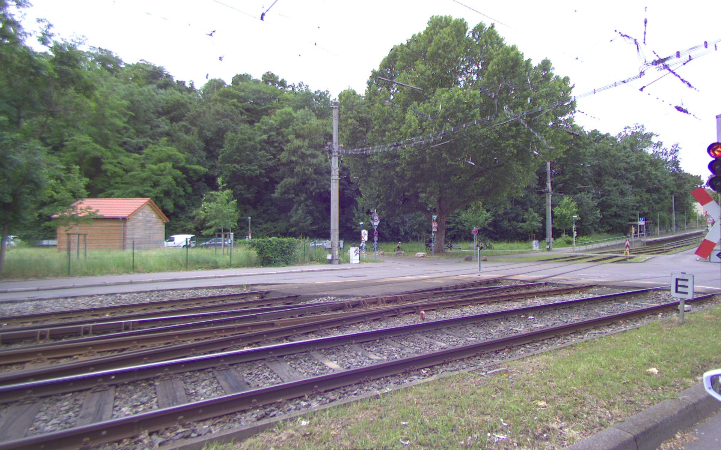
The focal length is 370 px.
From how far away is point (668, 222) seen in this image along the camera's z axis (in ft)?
234

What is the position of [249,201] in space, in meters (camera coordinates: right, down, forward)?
(-17.91, -3.96, 58.02)

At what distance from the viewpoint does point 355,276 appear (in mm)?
14754

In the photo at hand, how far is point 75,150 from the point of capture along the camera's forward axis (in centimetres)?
4479

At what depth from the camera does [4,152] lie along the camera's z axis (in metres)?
14.9

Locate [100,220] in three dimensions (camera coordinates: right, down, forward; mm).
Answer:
(-21596, -599, 30410)

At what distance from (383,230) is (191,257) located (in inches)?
1540

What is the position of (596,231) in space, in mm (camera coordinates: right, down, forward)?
(36724, 660, 58280)

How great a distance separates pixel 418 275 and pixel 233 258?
1237cm

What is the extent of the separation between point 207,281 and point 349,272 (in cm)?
625

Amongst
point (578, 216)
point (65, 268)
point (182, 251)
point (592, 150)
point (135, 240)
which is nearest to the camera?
point (65, 268)

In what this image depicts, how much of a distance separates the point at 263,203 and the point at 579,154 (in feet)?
166

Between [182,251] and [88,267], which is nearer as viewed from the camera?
[88,267]

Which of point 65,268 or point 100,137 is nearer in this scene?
point 65,268

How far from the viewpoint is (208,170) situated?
186 feet

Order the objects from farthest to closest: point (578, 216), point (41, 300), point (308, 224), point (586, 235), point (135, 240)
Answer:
point (578, 216), point (586, 235), point (308, 224), point (135, 240), point (41, 300)

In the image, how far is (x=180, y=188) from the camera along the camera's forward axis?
5018cm

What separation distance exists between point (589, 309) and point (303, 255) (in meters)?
19.0

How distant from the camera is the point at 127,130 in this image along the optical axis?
55.6m

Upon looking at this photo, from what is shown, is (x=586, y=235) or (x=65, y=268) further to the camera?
(x=586, y=235)

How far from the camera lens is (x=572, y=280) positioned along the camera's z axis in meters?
13.3

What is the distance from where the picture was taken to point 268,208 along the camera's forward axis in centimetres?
5362

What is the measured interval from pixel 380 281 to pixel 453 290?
2527 mm
